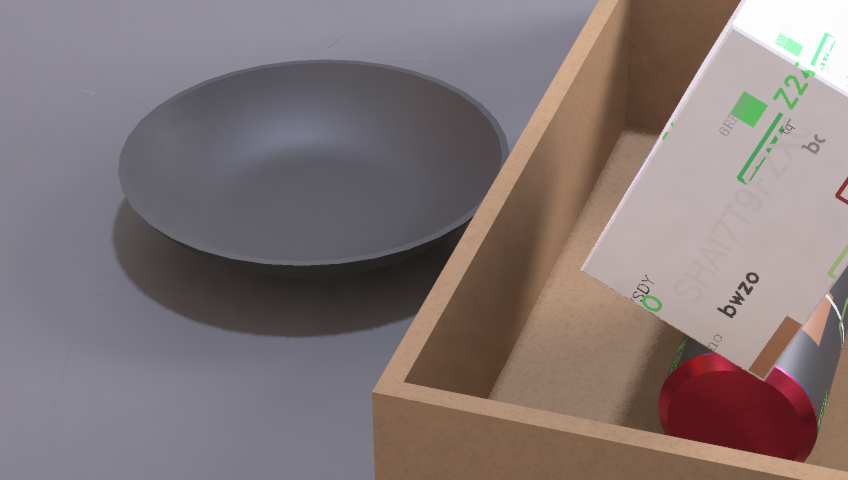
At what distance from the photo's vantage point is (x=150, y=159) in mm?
822

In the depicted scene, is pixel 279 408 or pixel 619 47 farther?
pixel 619 47

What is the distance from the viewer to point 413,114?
0.857 metres

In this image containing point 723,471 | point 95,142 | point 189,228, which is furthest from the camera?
point 95,142

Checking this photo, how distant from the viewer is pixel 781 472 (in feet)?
1.884

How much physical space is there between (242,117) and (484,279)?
21.1cm

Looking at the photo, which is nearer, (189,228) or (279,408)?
(279,408)

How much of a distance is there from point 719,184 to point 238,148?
307mm

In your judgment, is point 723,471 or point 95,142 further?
point 95,142

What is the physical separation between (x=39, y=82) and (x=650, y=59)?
278 mm

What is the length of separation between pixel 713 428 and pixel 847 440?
60 mm

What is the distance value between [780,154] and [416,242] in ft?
0.667

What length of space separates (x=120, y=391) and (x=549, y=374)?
0.509ft

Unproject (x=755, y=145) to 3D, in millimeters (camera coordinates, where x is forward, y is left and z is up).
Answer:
(585, -96, 27)

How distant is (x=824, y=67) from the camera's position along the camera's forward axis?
57.5cm

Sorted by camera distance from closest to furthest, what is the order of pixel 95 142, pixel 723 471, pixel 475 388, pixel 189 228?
pixel 723 471
pixel 475 388
pixel 189 228
pixel 95 142

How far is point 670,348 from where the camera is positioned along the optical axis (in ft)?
2.434

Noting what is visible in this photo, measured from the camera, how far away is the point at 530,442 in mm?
597

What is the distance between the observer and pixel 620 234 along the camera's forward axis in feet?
2.011

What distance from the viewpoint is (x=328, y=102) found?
868mm

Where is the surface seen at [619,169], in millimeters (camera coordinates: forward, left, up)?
(845, -82, 29)

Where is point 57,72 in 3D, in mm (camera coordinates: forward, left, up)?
(925, 168, 77)

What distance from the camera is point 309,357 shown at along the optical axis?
2.445ft
